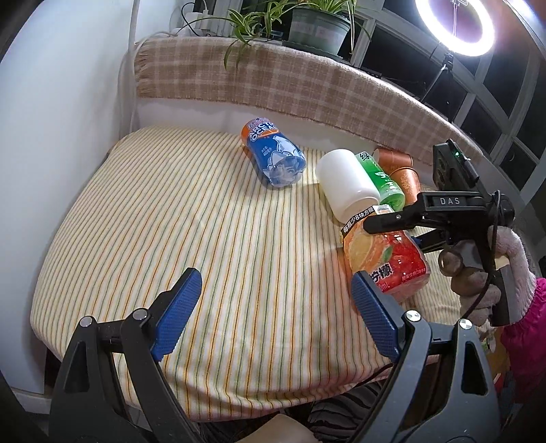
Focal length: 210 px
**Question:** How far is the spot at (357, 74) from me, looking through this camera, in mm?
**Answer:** 312 millimetres

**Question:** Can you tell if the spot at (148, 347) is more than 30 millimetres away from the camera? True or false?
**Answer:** true

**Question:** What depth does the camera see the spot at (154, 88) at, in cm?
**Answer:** 33 centimetres

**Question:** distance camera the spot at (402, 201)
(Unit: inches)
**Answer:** 12 inches

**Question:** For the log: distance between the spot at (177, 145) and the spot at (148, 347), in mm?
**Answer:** 367 millimetres

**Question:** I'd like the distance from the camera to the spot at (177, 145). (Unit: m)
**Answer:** 0.34 metres

